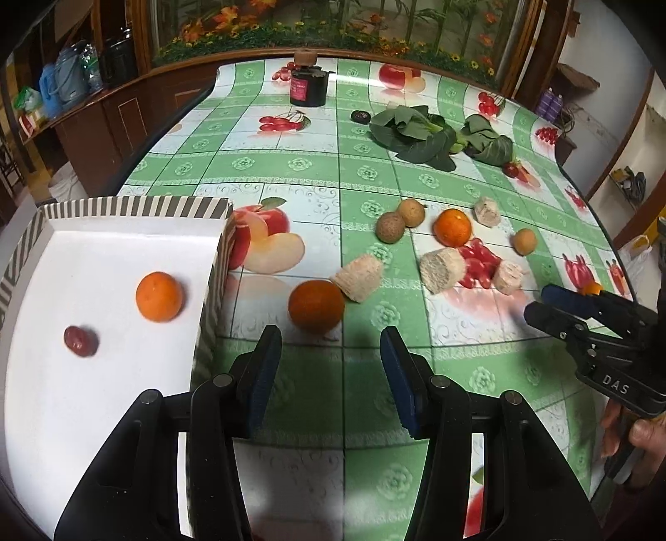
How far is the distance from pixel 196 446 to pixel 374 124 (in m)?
0.34

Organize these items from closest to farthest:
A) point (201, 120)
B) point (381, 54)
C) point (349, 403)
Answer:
point (349, 403) < point (201, 120) < point (381, 54)

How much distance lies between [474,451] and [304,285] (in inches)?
5.91

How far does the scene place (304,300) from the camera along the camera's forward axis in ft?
0.43

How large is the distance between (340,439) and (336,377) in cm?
3.6

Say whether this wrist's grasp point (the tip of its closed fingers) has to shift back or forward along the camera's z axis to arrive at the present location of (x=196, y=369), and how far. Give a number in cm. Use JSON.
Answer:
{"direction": "back", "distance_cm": 3.2}

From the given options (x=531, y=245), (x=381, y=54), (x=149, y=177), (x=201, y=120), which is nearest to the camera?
(x=531, y=245)

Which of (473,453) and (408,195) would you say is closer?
(473,453)

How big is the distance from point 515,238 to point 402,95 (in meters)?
0.34

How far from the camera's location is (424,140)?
0.26 metres

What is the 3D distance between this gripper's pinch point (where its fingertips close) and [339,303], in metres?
0.02

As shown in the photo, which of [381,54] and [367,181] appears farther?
[381,54]

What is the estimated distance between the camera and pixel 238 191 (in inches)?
8.29

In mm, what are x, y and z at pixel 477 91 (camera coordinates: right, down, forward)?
(294, -359, 352)

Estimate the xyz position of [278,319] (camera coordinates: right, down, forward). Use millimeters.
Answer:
(-31, 29, 153)

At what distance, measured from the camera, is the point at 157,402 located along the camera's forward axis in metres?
0.06

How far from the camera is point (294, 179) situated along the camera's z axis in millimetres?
224

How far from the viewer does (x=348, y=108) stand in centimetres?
34.1

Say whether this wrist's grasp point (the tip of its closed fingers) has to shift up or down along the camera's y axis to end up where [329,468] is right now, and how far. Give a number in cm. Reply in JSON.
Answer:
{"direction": "down", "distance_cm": 6.9}

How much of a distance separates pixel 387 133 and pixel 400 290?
8.07 inches

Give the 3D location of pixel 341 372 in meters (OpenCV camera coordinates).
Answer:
(0.006, 0.058, 0.140)

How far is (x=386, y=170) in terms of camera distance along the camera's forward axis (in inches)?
9.75

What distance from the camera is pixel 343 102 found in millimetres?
356

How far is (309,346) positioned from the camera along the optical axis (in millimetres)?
146

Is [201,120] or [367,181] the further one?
[201,120]

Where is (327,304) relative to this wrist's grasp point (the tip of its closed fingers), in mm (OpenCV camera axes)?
(-1, -18, 3)

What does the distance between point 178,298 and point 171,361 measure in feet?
0.12
